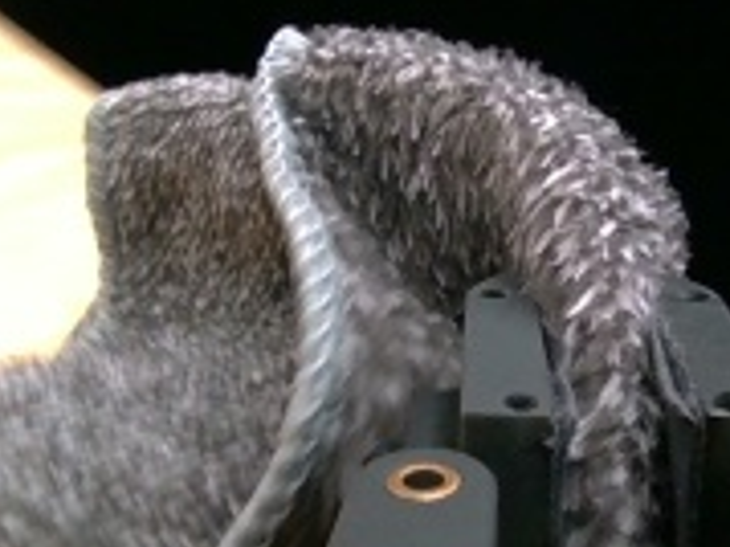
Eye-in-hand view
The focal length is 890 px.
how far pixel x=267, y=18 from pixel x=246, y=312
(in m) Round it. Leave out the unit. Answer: 1.06
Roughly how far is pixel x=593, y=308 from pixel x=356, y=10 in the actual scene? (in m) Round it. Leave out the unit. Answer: 1.06
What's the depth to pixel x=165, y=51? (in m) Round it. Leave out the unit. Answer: 1.21
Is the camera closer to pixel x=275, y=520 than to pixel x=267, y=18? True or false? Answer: true
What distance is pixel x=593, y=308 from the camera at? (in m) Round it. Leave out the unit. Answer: 0.09
